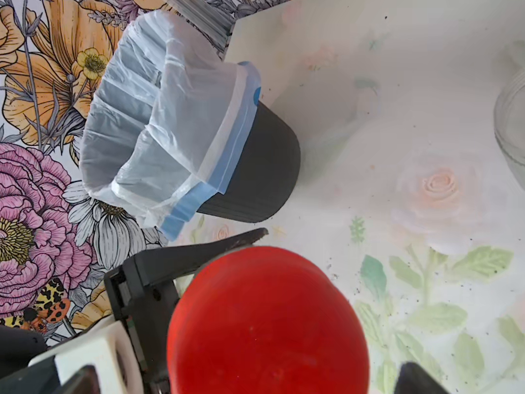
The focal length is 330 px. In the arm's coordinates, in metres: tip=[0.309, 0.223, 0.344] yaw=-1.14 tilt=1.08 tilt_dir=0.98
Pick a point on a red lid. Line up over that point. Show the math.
Red lid: at (267, 344)
Going straight down, the gripper lands at: (260, 376)
Offset right in the picture ≈ 0.002 m
Offset up in the picture ≈ 0.008 m
Picture right, in the arm's axes = (cos(yaw), sin(yaw)) = (cos(-1.14), sin(-1.14)) = (0.418, -0.909)
Picture up, in the arm's axes = (-sin(yaw), cos(yaw)) = (0.909, 0.418)
Move = offset right × picture right + offset up × picture up = 0.002 × (0.418, -0.909) + 0.008 × (0.909, 0.418) = (0.008, 0.002) m
Goal = tip + move = (0.309, 0.223) + (0.008, 0.002) = (0.317, 0.225) m
Distance to move = √(0.008² + 0.002²) = 0.008 m
Lined up before the move (within 0.02 m)? 0.008 < 0.02, so yes
